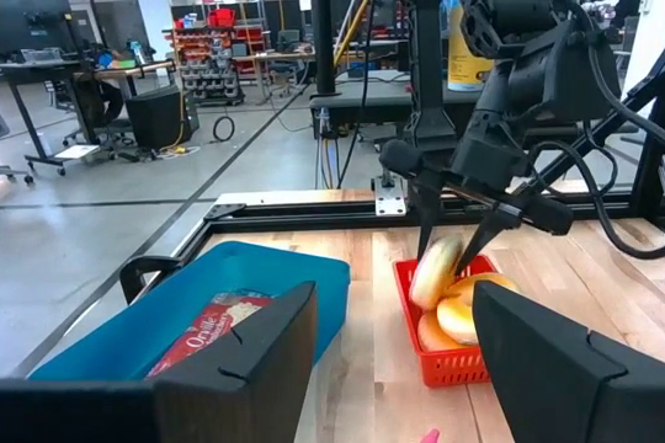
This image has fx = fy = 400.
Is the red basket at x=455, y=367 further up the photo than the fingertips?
No.
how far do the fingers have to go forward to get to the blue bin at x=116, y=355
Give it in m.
Approx. 0.220 m.
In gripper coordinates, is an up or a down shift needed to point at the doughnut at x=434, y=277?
Down.
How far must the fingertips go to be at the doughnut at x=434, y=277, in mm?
Approx. 307 mm.
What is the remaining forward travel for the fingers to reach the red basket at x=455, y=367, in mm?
Approx. 195 mm.
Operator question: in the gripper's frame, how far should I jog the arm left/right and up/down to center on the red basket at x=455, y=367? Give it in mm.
Right 72 mm, down 186 mm.
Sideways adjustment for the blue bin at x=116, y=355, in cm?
Left 24.9 cm.
